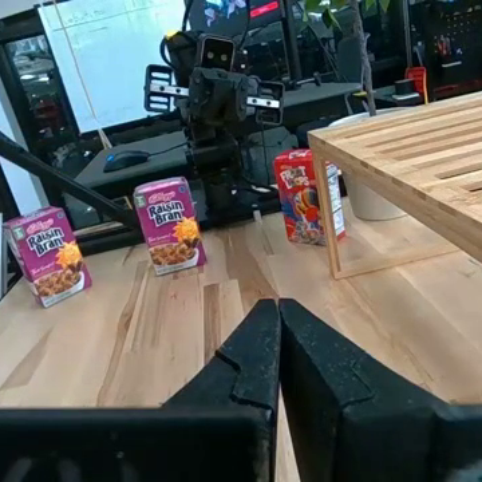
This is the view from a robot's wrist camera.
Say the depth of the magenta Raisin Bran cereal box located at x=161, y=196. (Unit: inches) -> About 23.4 in
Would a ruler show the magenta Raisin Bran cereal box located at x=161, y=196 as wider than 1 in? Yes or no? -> Yes
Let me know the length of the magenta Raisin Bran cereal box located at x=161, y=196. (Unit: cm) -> About 12.8 cm
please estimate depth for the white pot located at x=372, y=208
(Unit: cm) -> About 63.2 cm
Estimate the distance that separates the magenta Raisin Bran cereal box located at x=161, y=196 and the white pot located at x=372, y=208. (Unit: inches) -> About 12.0 in
